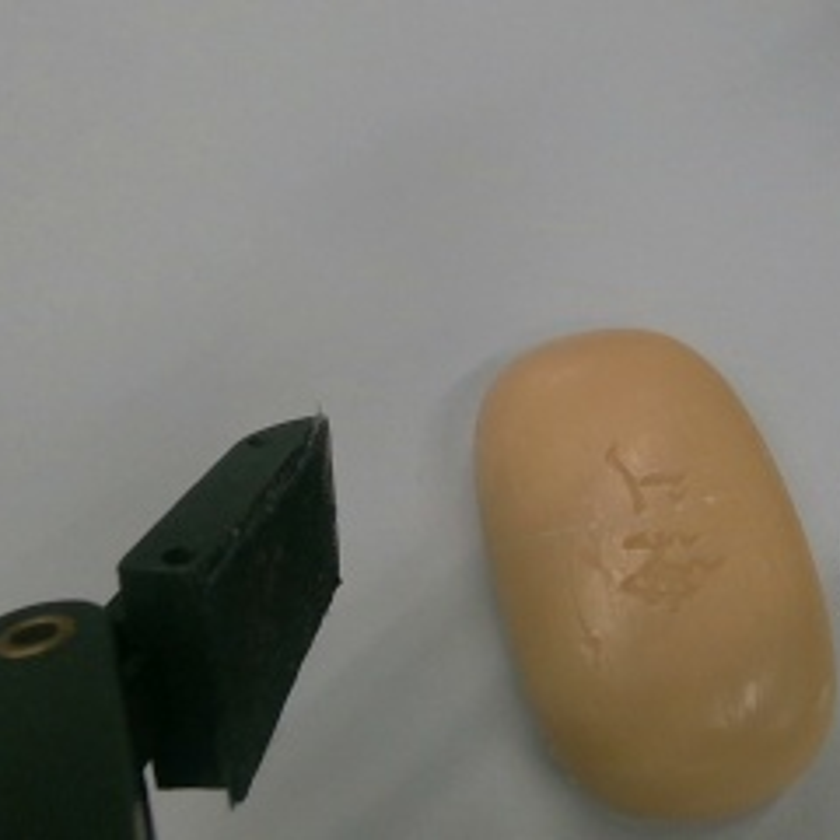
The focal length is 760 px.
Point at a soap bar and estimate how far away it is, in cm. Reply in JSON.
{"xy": [652, 568], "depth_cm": 12.7}
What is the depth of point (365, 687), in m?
0.142
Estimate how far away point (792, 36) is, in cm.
22.1
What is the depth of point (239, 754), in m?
0.071
